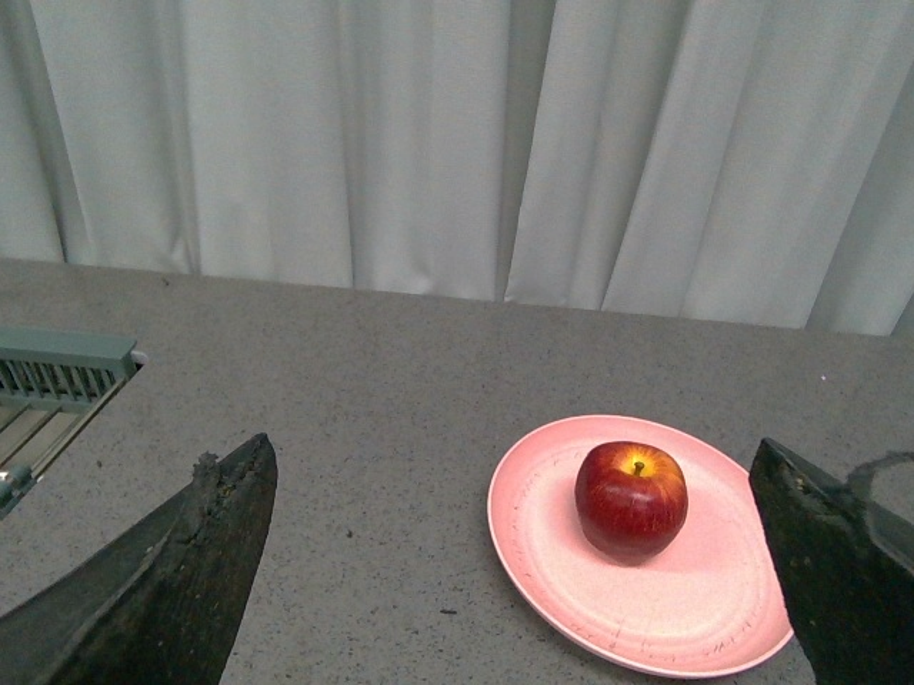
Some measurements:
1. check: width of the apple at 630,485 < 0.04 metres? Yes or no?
No
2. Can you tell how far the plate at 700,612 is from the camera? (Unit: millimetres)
380 millimetres
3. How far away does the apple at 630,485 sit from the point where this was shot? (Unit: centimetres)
38.3 centimetres
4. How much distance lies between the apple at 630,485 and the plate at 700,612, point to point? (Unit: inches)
3.8 inches
